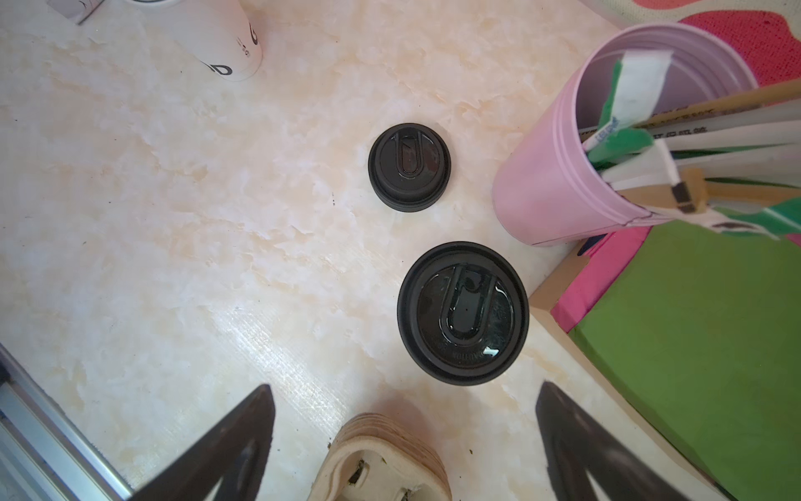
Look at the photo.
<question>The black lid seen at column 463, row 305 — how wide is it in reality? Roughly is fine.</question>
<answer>9 centimeters</answer>
